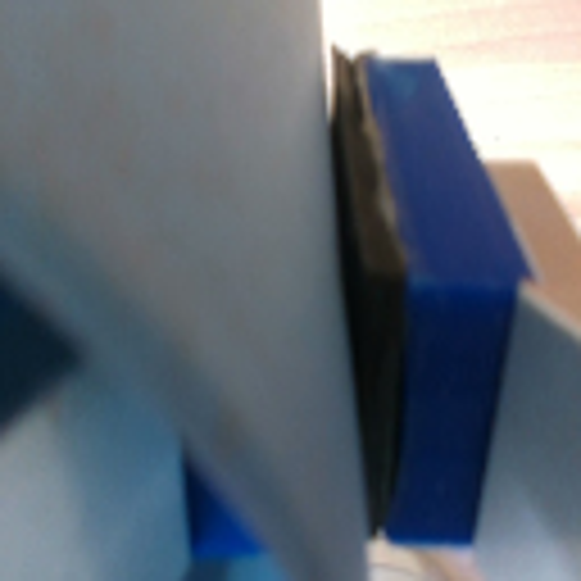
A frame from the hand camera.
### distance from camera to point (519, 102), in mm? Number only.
336

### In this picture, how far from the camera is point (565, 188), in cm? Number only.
35.4

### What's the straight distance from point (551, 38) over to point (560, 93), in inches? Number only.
1.0

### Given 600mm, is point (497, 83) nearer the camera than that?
yes

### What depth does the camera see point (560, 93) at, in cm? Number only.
33.1

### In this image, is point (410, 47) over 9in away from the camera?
yes

